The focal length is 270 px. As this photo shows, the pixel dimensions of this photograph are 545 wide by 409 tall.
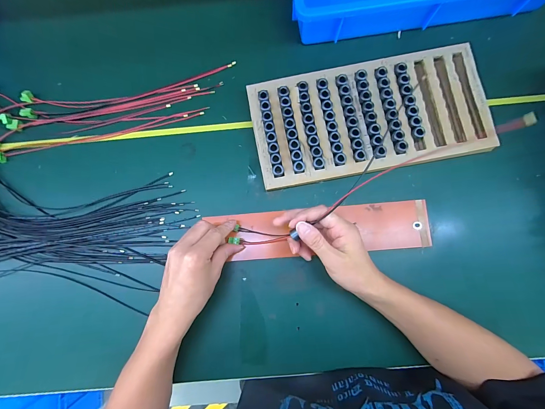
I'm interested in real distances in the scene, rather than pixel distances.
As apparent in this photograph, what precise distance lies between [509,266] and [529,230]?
0.063 meters

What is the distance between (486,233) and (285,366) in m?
0.362

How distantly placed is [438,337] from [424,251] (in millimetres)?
123

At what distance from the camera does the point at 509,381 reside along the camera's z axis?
298 mm

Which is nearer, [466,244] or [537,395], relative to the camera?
[537,395]

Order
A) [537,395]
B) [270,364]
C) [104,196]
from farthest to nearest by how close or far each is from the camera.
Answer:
[104,196]
[270,364]
[537,395]

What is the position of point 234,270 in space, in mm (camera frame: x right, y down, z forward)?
(-60, 103, 410)

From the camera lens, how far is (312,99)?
0.420 metres

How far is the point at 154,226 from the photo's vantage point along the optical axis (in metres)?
0.420

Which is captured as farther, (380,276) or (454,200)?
(454,200)

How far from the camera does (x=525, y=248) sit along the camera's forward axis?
400 mm

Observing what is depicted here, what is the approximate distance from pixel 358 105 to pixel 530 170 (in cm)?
28.2

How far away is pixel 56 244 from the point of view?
16.21 inches

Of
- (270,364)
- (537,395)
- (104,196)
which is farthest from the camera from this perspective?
(104,196)

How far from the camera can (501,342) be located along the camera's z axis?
0.318 meters

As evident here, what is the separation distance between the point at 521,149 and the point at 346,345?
0.400m

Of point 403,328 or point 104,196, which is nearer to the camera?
point 403,328

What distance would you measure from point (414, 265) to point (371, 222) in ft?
0.300

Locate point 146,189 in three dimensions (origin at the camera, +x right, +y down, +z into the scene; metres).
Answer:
(-0.205, -0.024, 0.432)

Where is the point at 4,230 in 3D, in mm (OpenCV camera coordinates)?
(-423, 42, 415)

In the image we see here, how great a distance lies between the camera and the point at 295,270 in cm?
40.9

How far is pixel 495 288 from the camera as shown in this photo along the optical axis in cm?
40.0

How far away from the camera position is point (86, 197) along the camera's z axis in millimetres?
429
